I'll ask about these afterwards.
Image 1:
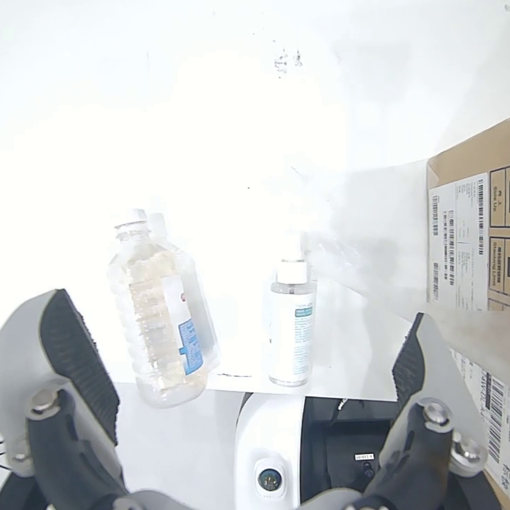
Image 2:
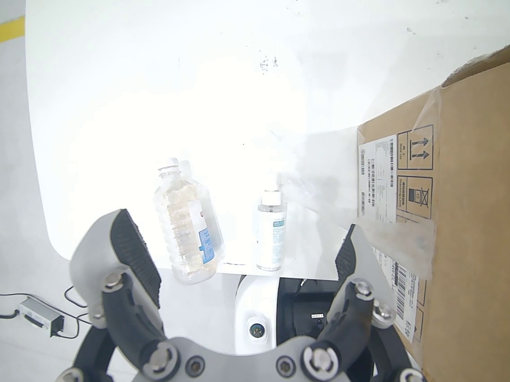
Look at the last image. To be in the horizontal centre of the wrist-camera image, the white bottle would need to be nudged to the right.
